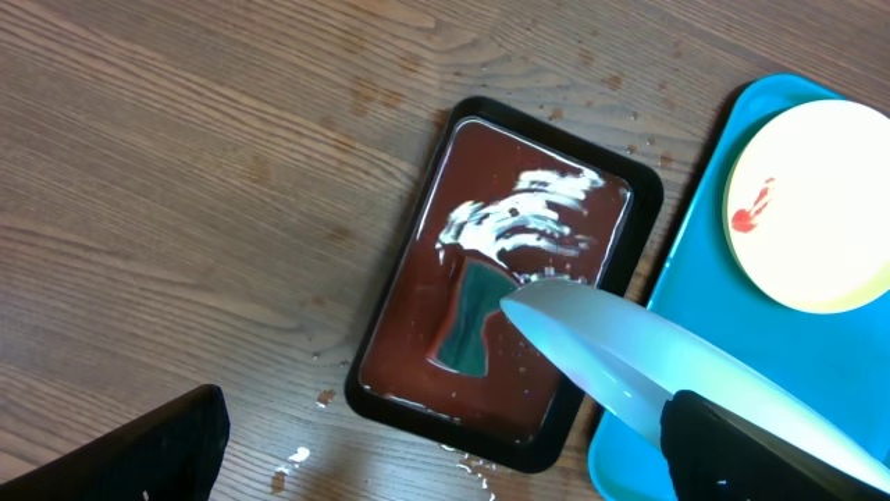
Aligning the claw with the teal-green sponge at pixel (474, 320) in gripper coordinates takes 24 millimeters to the right and 156 millimeters down.
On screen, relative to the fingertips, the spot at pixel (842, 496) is lower.
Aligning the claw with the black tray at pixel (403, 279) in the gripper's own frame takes 37 millimeters to the left and 120 millimeters down.
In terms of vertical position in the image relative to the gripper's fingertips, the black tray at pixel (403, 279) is further up.
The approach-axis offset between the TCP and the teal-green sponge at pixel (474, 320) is 258 millimeters.
